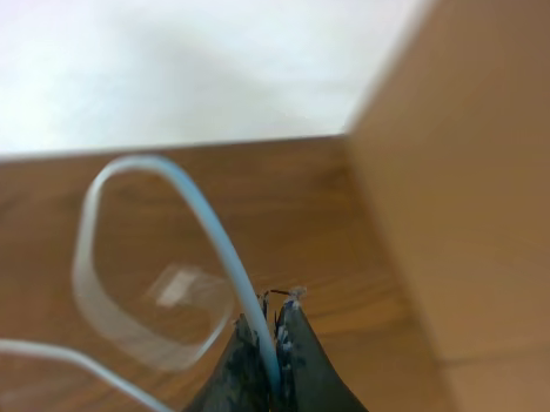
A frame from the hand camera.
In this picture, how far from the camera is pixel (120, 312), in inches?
Around 18.5in.
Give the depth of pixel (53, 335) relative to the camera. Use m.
0.437m from the camera.
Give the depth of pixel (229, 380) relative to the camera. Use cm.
Roughly 6.1cm from the viewpoint.
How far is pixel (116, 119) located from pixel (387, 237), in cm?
About 45.2cm apart.
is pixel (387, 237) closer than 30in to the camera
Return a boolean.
true
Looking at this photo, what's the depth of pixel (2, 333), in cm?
42.3cm or so.
